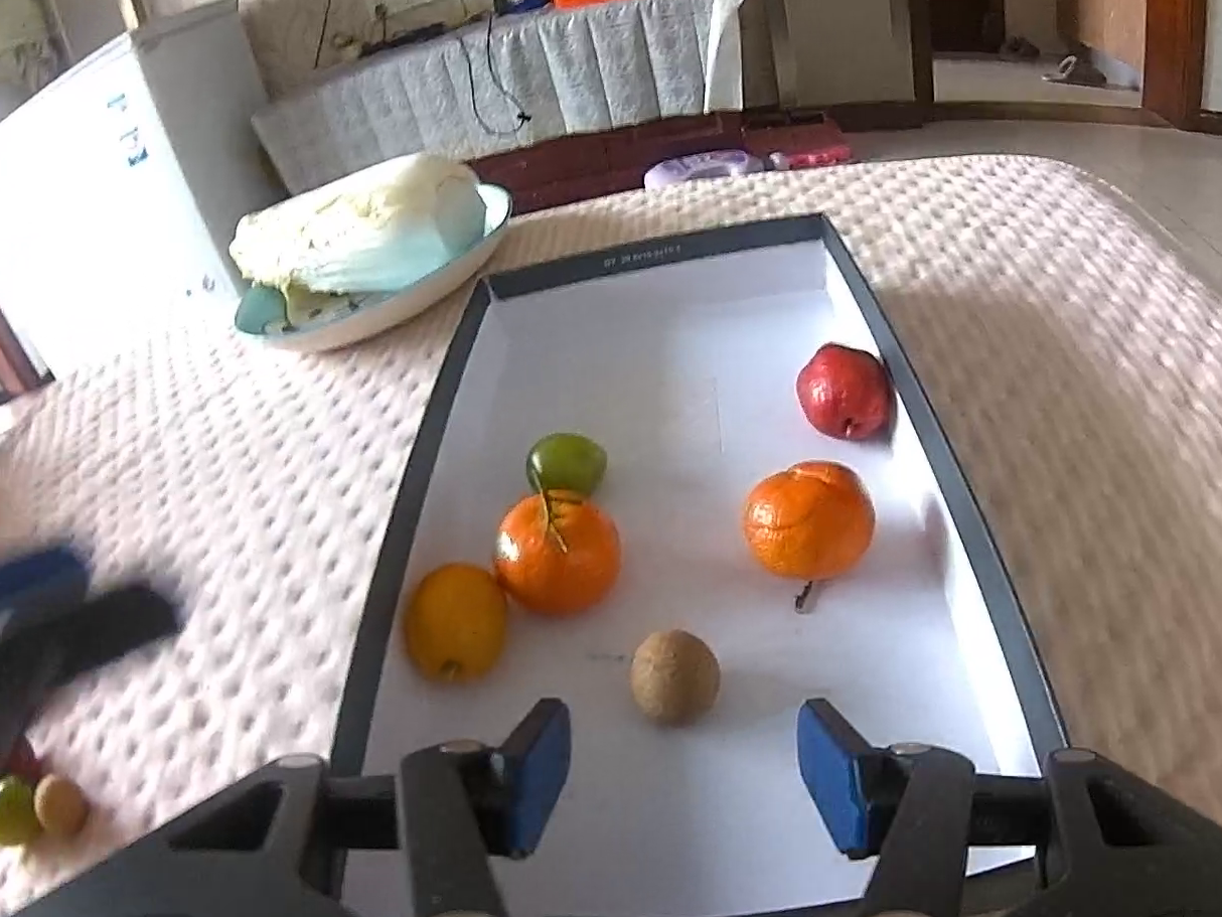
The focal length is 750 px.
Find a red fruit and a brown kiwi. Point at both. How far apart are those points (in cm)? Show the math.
Red fruit: at (841, 389), depth ≈ 25.5 cm
Brown kiwi: at (674, 675), depth ≈ 19.1 cm
Offset across the image ≈ 10.5 cm
Depth offset = 25.5 − 19.1 = 6.4 cm
Straight-line distance = √(offset across the image² + depth offset²) = √(10.5² + 6.4²) = 12.3 cm
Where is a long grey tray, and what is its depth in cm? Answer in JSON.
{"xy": [984, 560], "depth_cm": 18.3}
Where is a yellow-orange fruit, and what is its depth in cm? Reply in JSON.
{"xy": [456, 620], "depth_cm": 21.2}
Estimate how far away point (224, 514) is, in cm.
32.3
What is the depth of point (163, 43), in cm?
115.1
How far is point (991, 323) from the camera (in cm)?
31.7
